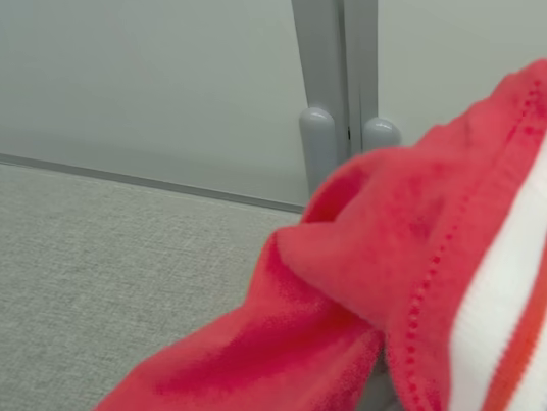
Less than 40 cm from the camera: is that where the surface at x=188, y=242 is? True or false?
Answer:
true
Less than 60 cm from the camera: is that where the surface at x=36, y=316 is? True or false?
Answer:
true
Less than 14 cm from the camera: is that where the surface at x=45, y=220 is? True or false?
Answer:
false
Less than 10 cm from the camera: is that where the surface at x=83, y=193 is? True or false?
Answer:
false
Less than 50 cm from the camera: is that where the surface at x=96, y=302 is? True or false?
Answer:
true
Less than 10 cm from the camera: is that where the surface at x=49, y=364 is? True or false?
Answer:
false
